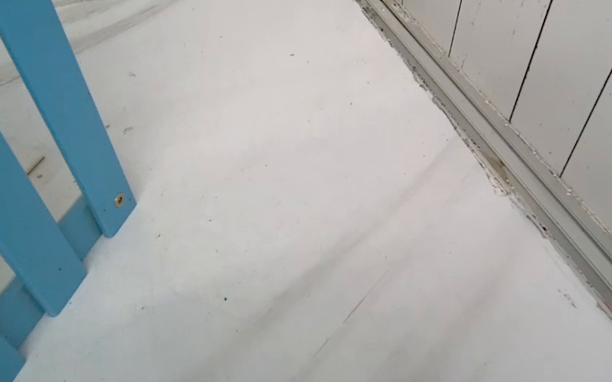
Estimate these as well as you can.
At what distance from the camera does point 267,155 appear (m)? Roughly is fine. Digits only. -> 0.28
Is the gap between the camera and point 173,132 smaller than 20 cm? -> no
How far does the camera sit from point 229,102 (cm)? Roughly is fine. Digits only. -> 30
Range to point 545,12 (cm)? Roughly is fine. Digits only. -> 30
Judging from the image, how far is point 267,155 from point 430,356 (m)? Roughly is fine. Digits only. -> 0.13
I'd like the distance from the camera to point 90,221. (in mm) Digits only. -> 238
